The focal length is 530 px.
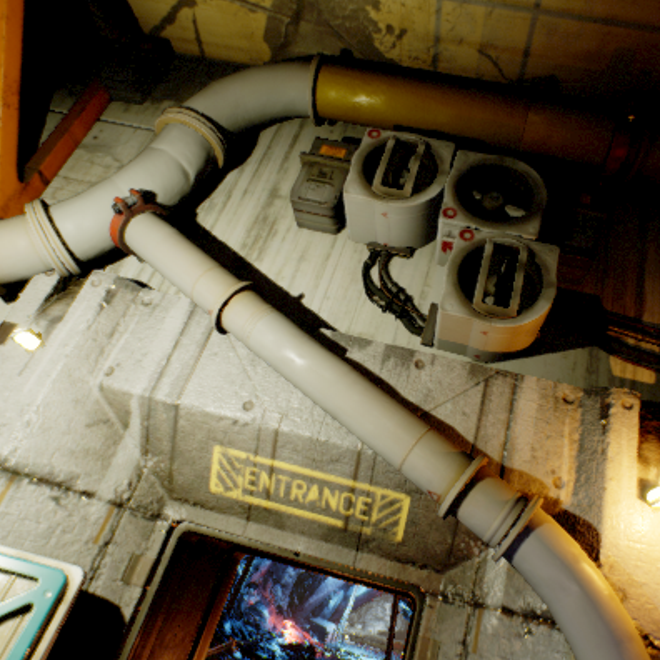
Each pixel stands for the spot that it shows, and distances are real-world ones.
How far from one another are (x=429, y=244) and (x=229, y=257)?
182cm

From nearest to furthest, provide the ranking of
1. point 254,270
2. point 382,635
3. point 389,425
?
point 389,425 < point 254,270 < point 382,635

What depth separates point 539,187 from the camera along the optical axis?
422 cm

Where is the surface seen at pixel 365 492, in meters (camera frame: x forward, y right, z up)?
(3.77, 0.27, -1.15)

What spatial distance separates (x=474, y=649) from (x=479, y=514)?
3.29 ft

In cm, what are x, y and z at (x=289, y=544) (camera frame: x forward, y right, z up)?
(399, -28, -158)

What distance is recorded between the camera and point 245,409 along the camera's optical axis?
13.0 ft

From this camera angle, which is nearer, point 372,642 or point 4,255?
point 4,255

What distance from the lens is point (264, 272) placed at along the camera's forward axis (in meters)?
4.88

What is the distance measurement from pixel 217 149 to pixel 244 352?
2010 millimetres

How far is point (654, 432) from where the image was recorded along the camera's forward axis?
346 centimetres

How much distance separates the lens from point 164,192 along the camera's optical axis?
15.5ft

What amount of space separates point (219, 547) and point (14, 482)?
6.68 feet

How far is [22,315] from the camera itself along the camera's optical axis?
14.5ft

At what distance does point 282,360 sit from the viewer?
380cm

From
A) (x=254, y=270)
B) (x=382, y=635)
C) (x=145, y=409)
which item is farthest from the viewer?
(x=382, y=635)

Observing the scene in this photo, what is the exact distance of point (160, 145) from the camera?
15.7ft

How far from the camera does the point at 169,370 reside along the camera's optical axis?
13.7 ft

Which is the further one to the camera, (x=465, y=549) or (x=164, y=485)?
(x=164, y=485)

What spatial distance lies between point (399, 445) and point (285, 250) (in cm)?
234

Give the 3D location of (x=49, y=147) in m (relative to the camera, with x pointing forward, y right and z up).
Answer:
(5.65, -2.68, 1.78)

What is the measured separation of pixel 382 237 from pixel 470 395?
169cm

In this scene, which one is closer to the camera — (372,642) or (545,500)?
(545,500)
